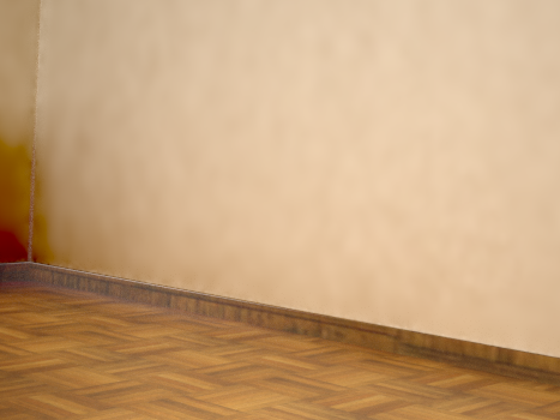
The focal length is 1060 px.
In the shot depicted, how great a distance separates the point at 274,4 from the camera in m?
4.63

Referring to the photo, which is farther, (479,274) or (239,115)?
(239,115)

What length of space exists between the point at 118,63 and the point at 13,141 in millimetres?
829

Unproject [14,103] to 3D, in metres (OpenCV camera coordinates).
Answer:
(-1.45, -0.58, 5.72)

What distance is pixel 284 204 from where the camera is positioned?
4.61 m

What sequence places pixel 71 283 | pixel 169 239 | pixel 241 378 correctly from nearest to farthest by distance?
pixel 241 378 → pixel 169 239 → pixel 71 283

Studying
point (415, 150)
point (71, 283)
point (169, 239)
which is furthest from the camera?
point (71, 283)

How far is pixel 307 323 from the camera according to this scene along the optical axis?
4.53m

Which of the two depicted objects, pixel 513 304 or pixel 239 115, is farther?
pixel 239 115

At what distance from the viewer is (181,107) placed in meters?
5.04

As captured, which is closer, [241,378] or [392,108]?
[241,378]

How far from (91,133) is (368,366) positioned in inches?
88.4

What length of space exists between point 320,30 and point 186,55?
831 mm

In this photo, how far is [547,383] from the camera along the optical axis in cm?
381

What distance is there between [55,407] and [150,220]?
212cm

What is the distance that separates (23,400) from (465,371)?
5.34ft

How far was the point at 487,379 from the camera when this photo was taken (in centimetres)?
383

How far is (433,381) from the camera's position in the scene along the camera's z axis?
3762mm

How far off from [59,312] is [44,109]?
1.43 meters

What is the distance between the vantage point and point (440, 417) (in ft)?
10.7

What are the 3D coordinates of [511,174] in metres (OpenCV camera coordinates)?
(0.84, -0.13, 3.88)

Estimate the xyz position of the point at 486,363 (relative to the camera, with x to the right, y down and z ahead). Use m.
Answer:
(0.75, 0.55, 3.97)

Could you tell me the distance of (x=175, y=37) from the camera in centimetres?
506
